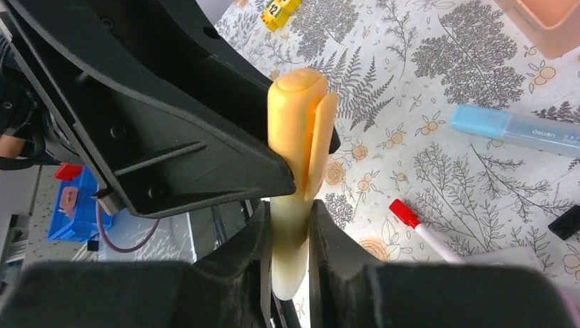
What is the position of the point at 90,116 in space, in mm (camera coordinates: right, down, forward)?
(-78, -19, 119)

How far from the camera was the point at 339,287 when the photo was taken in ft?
0.135

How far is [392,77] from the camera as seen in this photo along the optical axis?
1.137 ft

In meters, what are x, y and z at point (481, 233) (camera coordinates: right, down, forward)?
(0.157, 0.057, 0.247)

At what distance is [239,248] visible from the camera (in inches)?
3.35

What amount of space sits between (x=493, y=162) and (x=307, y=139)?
23.0cm

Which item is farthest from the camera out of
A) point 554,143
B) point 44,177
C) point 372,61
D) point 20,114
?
point 44,177

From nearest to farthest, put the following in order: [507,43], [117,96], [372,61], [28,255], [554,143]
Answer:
[117,96]
[554,143]
[507,43]
[372,61]
[28,255]

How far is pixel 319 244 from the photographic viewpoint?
0.089m

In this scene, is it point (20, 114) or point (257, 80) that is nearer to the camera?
point (257, 80)

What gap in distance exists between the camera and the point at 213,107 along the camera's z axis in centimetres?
14.8

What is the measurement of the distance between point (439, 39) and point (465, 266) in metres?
0.351

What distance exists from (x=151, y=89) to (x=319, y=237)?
0.075 metres

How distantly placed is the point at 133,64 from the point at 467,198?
0.877 feet

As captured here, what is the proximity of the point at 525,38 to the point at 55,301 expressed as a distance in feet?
1.164

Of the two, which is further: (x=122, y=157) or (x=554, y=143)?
(x=554, y=143)

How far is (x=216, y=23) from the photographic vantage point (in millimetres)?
734

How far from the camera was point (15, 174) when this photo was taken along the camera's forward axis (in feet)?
6.756

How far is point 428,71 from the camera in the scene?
0.320 m

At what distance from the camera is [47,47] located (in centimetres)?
11.0

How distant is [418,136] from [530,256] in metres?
0.138

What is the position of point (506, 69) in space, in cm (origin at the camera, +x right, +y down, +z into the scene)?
(19.4, -8.5, 27.1)

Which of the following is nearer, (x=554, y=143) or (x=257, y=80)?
(x=257, y=80)
